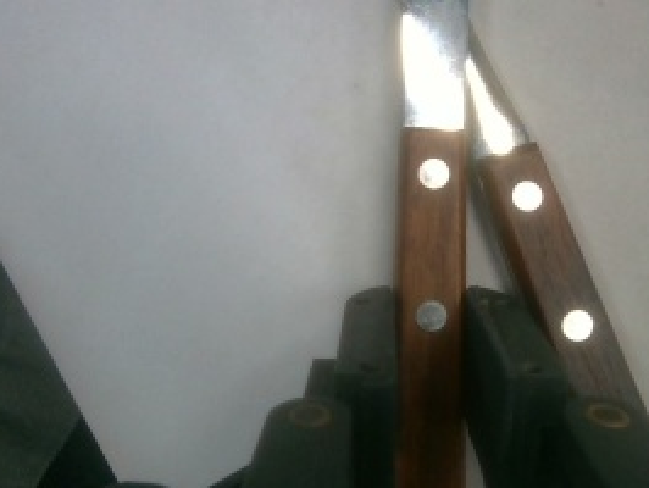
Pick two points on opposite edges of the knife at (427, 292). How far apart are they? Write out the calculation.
True size ≈ 1.1 cm
Opposite edges: (396, 292), (462, 293)
Apparent size = sqrt((462 - 396)^2 + (293 - 292)^2) = 66 px
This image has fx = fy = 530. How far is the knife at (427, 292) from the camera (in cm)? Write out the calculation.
Depth = focal length * true size / apparent size = 530 * 1.1 / 66 = 8.8 cm
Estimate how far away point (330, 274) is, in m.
0.12
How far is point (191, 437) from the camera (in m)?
0.12
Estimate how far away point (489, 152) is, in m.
0.09
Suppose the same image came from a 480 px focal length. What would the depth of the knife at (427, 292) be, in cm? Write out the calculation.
Depth = focal length * true size / apparent size = 480 * 1.1 / 66 = 8.0 cm
